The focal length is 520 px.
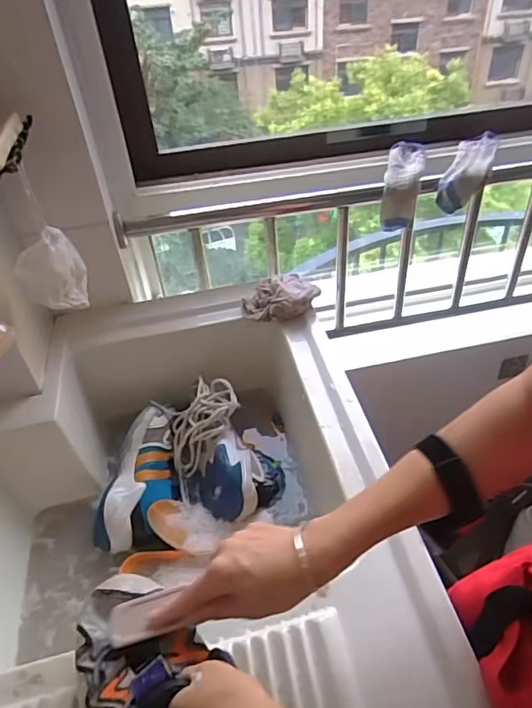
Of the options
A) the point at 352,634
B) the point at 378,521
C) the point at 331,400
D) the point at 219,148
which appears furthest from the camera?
the point at 219,148

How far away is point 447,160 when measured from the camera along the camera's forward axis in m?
1.012

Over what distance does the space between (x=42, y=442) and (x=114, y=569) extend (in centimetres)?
20.9

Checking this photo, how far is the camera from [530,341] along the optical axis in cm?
125.6

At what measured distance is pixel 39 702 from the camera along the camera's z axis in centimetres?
47.4

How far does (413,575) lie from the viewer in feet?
1.684

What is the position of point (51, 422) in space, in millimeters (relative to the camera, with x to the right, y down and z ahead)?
(-302, 97, 744)

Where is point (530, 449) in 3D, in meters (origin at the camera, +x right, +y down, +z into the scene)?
(0.208, 0.075, 0.398)

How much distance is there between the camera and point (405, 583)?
0.509m

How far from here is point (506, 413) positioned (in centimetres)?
40.5

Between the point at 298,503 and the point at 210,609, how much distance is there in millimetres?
344

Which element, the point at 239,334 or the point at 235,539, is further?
the point at 239,334

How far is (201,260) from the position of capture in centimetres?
103.4

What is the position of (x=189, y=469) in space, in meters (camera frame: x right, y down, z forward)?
(-0.120, 0.182, 0.819)

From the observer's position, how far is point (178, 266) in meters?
1.171

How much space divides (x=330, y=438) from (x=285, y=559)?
0.272 m

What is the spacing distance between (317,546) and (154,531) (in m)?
0.370

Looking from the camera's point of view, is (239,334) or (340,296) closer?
(239,334)

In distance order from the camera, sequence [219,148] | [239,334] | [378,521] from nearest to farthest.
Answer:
[378,521], [239,334], [219,148]

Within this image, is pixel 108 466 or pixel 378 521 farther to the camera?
pixel 108 466

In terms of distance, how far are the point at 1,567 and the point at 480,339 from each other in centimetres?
107.0

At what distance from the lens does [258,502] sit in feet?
2.409

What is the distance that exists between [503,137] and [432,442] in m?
0.884
